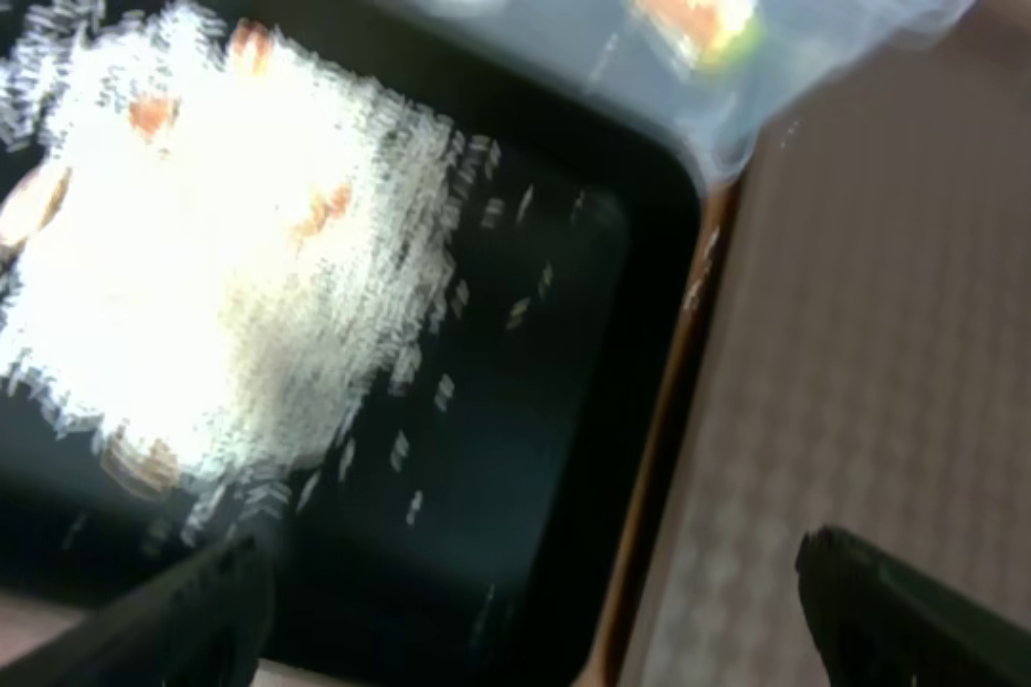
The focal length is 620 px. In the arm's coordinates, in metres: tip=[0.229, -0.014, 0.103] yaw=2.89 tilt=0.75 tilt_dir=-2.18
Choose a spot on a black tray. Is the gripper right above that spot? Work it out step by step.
Black tray: at (457, 600)
Where the gripper would land: (419, 528)
Error right in the image ≈ 0.013 m
Error up in the image ≈ -0.022 m
Image right, in the arm's axes = (cos(yaw), sin(yaw)) = (cos(2.89), sin(2.89)) = (-0.969, 0.249)
Image up, in the arm's axes = (-sin(yaw), cos(yaw)) = (-0.249, -0.969)
Move = error right × image right + error up × image up = 0.013 × (-0.969, 0.249) + (-0.022) × (-0.249, -0.969) = (-0.007, 0.025) m
Target = tip + move = (0.229, -0.014) + (-0.007, 0.025) = (0.222, 0.011) m
Distance to move = √((-0.007)² + 0.025²) = 0.026 m
Lined up (within 0.02 m)? 0.026 ≥ 0.02, so no
